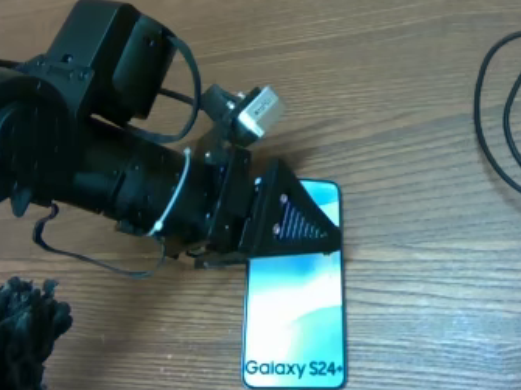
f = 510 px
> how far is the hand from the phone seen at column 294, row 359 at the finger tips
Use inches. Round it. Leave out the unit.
12
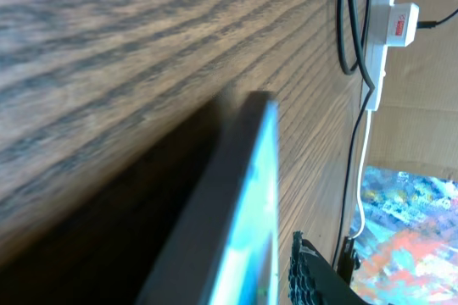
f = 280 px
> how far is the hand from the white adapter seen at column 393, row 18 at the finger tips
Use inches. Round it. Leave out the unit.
14
